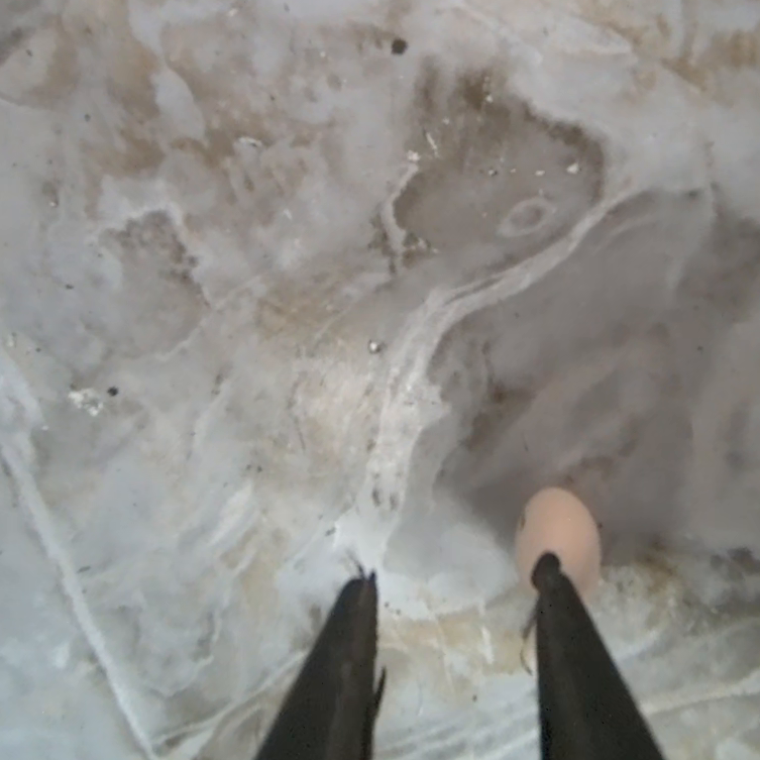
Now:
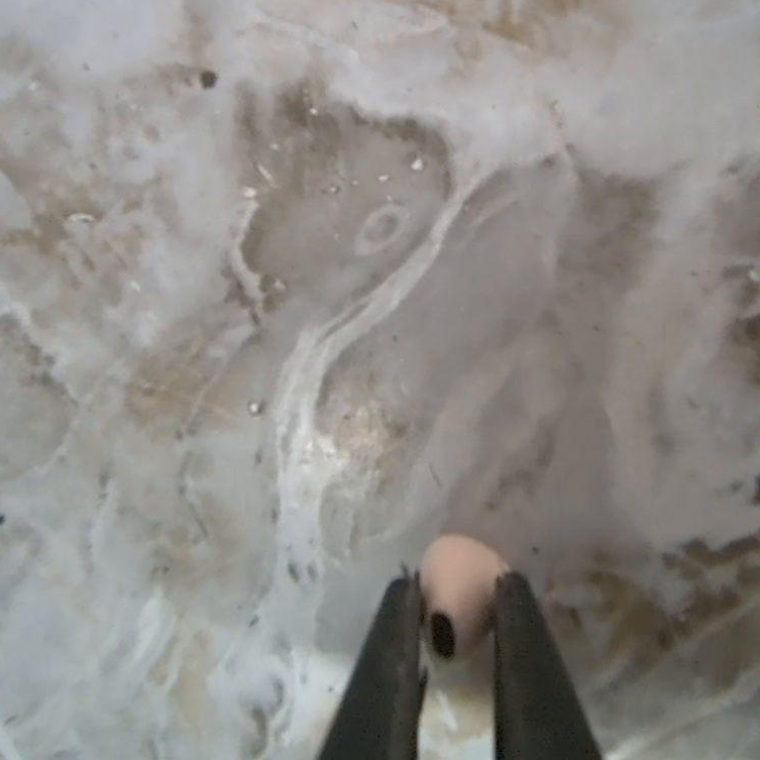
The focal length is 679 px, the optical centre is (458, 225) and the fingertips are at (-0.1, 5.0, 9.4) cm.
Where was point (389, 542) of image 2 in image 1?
[470, 490]
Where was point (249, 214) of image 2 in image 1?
[409, 175]
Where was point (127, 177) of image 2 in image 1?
[303, 115]
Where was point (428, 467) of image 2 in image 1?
[520, 434]
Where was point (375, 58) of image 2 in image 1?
[557, 65]
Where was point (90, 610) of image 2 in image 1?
[180, 489]
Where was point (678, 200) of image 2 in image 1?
out of view
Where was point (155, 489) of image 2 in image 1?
[266, 397]
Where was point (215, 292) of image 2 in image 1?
[361, 236]
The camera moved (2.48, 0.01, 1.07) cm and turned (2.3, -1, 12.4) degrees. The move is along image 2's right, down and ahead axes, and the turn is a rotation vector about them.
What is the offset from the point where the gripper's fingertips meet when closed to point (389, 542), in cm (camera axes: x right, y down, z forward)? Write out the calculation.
Match in image 1: (470, 490)
Lens distortion: small
Without the rotation = (470, 490) rotated by (-2.3, 1, -12.4) degrees = (543, 512)
Disparity in x = 543 - 389 = 154 px
Pixels from centre = 543 - 458 = 85 px
Depth = (focal length * move right - pixels from centre * move ahead) / disparity = (679 * 2.48 - 85 * 1.07) / 154 = (1683.92 - 90.95) / 154 = 1592.97 / 154 = 10.3 cm
Right of the camera ~ -1.0 cm
Down from the camera ~ 4.5 cm
Offset = (right, down, depth) - fingertips = (-1.0, 4.5, 10.3) - (-0.1, 5.0, 9.4) = (-0.9, -0.5, 0.9) cm
If I closed now, would that point be between the fingertips? maybe
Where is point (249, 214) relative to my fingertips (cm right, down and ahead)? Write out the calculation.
Match in image 1: (409, 175)
Lens distortion: small
Without the rotation = (409, 175) rotated by (-2.3, 1, -12.4) degrees = (414, 213)
Disparity in x = 414 - 249 = 165 px
Pixels from centre = 414 - 458 = -44 px
Depth = (focal length * move right - pixels from centre * move ahead) / disparity = (679 * 2.48 - (-44) * 1.07) / 165 = (1683.92 - (-47.08)) / 165 = 1731 / 165 = 10.5 cm
Right of the camera = (x - centre x) * depth / focal length = (249 - 458) * 10.5 / 679 = -3.2 cm
Down from the camera = (y - centre y) * depth / focal length = (214 - 225) * 10.5 / 679 = -0.2 cm
Offset = (right, down, depth) - fingertips = (-3.2, -0.2, 10.5) - (-0.1, 5.0, 9.4) = (-3.1, -5.2, 1.1) cm
If I closed now, would that point be between the fingertips? no
